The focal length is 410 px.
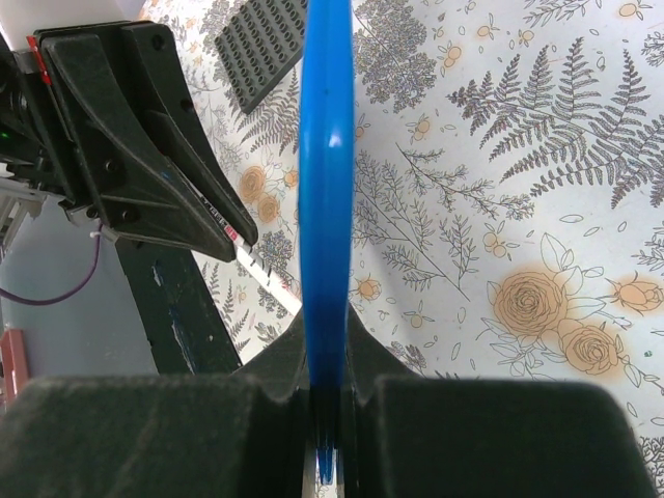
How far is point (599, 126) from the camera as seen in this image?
24.5 centimetres

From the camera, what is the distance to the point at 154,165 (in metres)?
0.195

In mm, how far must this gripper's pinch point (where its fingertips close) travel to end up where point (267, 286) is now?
65

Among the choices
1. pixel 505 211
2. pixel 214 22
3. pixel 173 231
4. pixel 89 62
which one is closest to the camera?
pixel 89 62

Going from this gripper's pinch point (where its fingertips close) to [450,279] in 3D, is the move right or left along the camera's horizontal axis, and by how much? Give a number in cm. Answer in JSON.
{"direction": "right", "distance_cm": 8.4}

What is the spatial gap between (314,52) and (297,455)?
5.9 centimetres

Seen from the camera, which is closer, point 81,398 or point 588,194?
point 81,398

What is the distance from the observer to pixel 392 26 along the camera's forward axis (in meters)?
0.349

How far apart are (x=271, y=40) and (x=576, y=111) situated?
312 mm

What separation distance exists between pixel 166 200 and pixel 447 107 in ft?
0.705

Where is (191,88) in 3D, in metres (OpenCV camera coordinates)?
(-0.184, -0.215, 0.528)

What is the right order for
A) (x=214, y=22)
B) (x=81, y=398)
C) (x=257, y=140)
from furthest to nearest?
(x=214, y=22) → (x=257, y=140) → (x=81, y=398)

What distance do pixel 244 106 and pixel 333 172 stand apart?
1.377 ft

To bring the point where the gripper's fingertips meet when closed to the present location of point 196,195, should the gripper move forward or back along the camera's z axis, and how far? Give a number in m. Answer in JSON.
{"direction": "forward", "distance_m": 0.053}

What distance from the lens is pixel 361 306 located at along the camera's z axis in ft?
1.063

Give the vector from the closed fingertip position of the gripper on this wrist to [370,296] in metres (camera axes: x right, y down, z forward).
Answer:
(0.032, 0.014, 0.171)

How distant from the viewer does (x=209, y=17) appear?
1.738 feet

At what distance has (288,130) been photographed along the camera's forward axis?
0.405 metres

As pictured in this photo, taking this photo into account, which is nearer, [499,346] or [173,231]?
[173,231]

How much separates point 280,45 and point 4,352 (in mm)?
742

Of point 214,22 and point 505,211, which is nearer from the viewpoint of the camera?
point 505,211

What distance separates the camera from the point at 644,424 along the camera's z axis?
0.211 metres

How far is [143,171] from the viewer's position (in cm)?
20.8

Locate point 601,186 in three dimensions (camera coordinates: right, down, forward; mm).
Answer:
(159, -40, 239)

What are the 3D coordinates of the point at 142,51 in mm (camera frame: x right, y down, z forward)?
(-93, -99, 197)

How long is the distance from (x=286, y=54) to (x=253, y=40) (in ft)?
0.215

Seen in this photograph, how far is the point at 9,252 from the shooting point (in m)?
0.872
